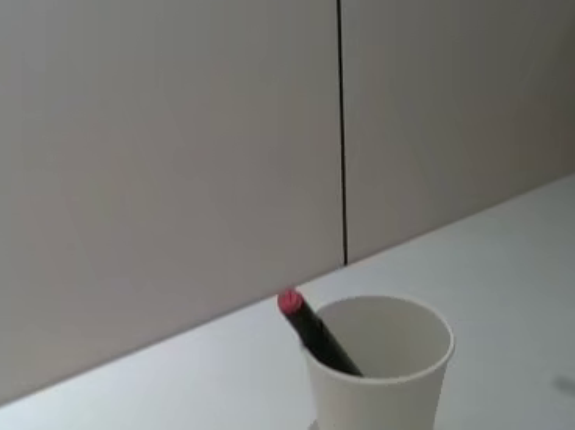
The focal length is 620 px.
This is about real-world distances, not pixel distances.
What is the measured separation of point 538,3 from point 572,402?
1.328 feet

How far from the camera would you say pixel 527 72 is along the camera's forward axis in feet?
2.282

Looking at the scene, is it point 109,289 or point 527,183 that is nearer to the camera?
point 109,289

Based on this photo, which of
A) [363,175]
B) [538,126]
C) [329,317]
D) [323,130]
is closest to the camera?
[329,317]

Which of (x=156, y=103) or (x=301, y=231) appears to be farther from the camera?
(x=301, y=231)

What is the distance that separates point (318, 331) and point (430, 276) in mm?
317

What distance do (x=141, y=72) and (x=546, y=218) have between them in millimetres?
524

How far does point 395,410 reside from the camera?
1.159 ft

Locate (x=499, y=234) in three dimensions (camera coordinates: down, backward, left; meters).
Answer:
(0.023, -0.719, -0.235)

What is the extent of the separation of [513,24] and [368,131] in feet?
0.651

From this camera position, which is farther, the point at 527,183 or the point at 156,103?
the point at 527,183

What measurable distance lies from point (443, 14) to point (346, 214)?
0.672ft

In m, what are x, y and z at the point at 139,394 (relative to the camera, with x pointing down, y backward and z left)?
(0.147, -0.484, 0.121)

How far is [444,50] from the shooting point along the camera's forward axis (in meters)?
0.621

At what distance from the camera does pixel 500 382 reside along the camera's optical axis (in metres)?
0.507

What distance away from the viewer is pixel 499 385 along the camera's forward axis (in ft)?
1.651

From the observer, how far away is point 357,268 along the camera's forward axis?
63.7cm

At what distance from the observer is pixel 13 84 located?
40.5 cm

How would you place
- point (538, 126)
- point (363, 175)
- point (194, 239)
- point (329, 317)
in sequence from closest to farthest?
1. point (329, 317)
2. point (194, 239)
3. point (363, 175)
4. point (538, 126)

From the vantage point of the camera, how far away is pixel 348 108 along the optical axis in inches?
22.62

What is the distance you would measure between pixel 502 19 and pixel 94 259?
46.4cm

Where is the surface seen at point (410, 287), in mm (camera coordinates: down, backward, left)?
(73, -623, -120)

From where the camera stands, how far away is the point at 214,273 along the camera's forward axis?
0.539 meters
